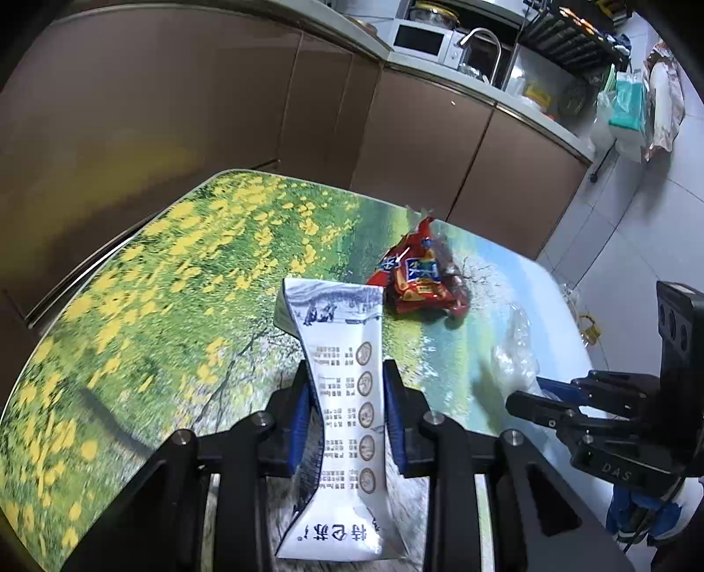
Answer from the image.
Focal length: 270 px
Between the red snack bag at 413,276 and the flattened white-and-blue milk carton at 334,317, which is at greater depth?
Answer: The red snack bag is farther.
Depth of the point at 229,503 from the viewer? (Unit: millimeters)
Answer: Roughly 44 mm.
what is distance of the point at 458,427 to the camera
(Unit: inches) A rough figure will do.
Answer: Looks like 3 in.
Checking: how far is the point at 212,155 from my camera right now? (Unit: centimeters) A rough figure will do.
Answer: Roughly 35 cm.
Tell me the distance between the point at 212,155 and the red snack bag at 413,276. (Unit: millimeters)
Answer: I get 368 mm.
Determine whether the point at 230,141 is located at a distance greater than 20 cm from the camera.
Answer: yes
